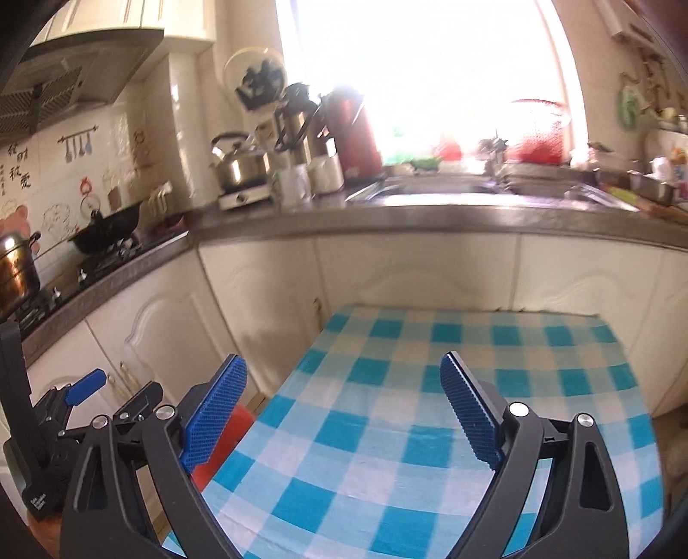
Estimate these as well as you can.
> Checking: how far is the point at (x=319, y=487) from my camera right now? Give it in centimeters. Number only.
23.0
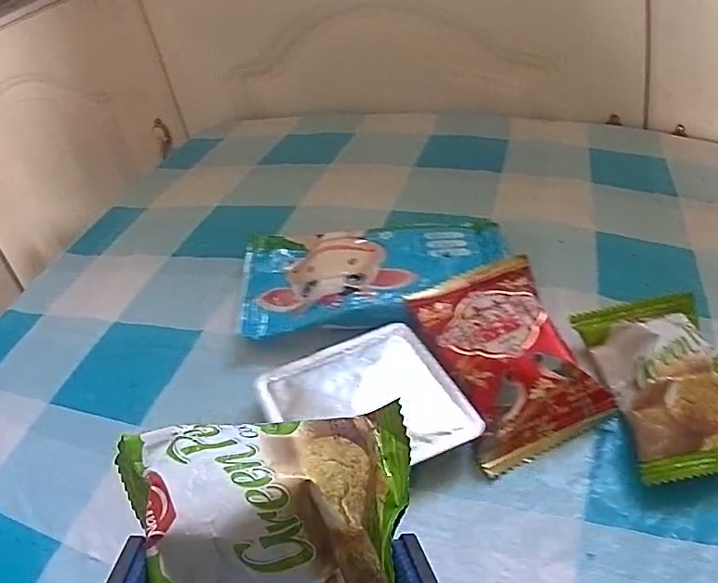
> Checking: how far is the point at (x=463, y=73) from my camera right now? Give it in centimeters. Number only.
41.4
